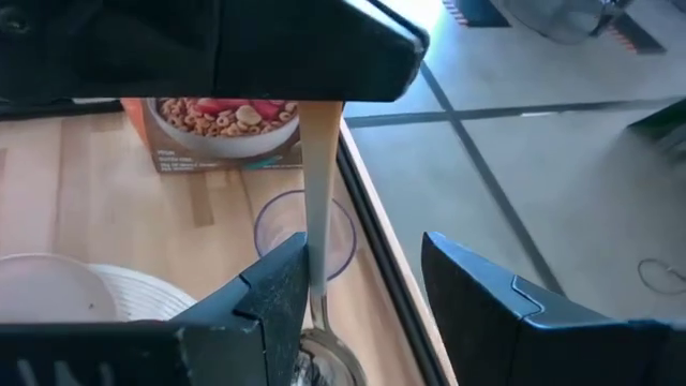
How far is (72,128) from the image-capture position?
0.455 meters

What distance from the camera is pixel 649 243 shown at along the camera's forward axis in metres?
1.802

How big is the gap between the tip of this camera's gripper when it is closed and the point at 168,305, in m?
0.348

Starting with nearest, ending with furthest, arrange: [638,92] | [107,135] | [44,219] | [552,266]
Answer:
[44,219], [107,135], [552,266], [638,92]

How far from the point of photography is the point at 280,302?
0.065 m

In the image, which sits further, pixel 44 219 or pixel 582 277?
pixel 582 277

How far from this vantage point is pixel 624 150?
2167mm

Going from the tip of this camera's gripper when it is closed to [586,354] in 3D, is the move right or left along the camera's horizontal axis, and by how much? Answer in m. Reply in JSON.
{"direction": "right", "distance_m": 0.022}

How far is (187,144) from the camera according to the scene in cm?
41.4

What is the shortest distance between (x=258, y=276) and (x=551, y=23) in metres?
3.466

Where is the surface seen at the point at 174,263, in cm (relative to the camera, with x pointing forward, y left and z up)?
(39.5, 20.4, -8.1)

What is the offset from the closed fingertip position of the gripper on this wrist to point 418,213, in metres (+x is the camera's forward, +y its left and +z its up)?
(1.451, -0.302, -0.074)

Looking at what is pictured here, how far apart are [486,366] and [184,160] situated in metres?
0.443

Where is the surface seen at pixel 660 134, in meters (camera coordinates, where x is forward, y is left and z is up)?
(2.292, -2.100, 0.398)

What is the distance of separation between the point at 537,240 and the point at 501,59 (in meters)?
1.398

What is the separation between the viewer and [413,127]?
1846mm

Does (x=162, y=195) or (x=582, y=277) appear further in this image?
(x=582, y=277)

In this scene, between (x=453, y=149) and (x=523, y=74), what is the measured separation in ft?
3.373

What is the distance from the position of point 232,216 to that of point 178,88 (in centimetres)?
40.0

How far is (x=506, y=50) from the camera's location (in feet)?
8.113

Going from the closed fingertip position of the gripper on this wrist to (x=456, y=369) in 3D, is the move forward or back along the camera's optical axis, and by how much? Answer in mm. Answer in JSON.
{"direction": "back", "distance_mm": 22}

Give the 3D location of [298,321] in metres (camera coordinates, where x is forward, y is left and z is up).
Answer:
(0.082, 0.012, -0.031)

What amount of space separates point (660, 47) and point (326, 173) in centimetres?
422.5

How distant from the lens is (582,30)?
278.8cm

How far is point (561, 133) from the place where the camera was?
2.117 m

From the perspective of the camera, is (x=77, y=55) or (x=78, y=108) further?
(x=78, y=108)

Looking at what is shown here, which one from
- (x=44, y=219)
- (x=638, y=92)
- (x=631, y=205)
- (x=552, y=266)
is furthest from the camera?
(x=638, y=92)
